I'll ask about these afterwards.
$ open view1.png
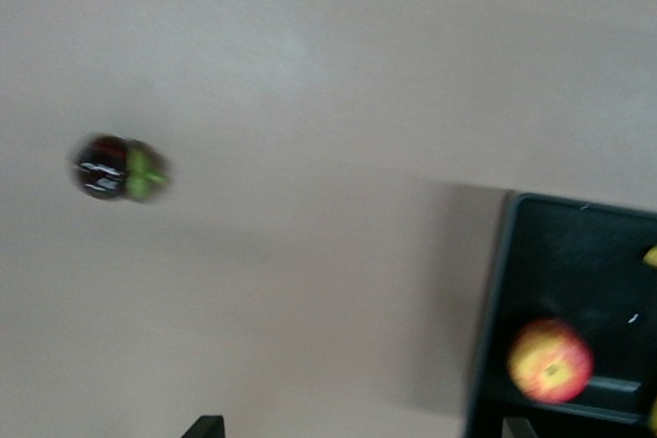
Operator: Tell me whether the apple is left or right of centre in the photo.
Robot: right
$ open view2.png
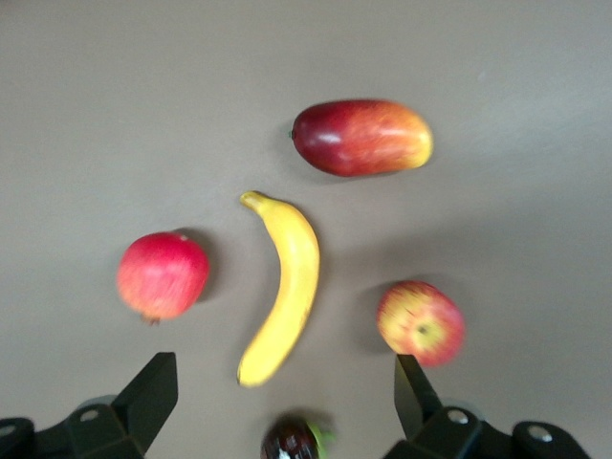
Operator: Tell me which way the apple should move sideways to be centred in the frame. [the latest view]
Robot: left
